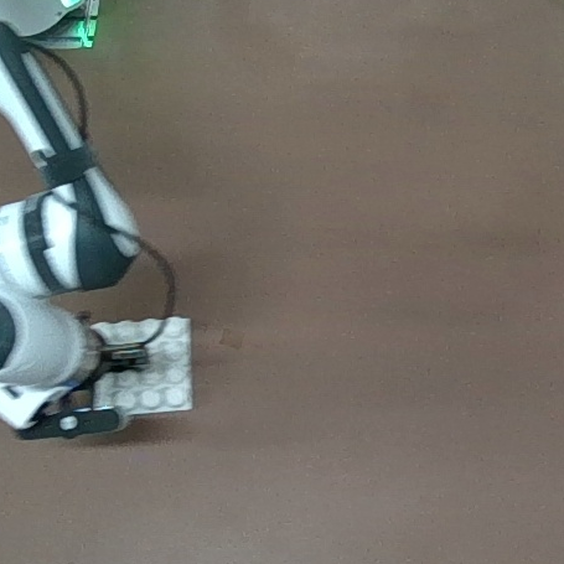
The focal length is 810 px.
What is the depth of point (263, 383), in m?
1.092
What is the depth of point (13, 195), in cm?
118.4
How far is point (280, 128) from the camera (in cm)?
121.8
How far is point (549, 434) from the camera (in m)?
1.067
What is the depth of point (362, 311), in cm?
112.3
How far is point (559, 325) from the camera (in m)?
1.118
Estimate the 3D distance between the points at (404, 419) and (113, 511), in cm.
39.4
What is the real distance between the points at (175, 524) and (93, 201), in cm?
46.2
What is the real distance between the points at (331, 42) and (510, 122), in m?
0.303
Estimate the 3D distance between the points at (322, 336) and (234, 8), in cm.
56.5
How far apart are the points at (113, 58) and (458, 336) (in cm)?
68.8
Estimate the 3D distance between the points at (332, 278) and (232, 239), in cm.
15.6
